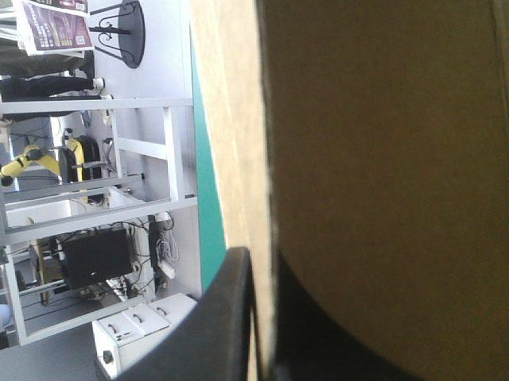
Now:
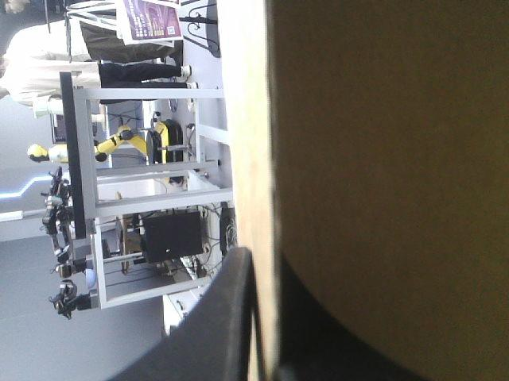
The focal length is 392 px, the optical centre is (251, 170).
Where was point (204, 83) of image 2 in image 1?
[120, 95]
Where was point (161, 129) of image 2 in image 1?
[75, 146]
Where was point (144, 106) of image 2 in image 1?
[53, 123]
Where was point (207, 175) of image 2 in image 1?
[131, 191]
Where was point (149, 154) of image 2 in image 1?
[63, 173]
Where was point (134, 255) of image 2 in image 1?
[53, 283]
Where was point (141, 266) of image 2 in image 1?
[63, 295]
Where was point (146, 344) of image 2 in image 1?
[76, 378]
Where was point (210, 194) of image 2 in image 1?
[136, 208]
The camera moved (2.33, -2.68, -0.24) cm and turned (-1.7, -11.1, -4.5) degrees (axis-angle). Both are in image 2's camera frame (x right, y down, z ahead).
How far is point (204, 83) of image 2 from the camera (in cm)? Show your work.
In image 1: (120, 95)
Lens distortion: small
With the camera's turn undone = (120, 95) rotated by (1.7, 11.1, 4.5) degrees = (206, 80)
Disparity in y = 80 − 83 = -3 px, too small to triangulate
Depth by eye ≈ 300.8 cm
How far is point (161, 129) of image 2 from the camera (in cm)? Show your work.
In image 1: (75, 146)
Lens distortion: small
With the camera's turn undone = (75, 146) rotated by (1.7, 11.1, 4.5) degrees = (162, 126)
Disparity in y = 126 − 129 = -3 px, too small to triangulate
Depth by eye ≈ 377.4 cm
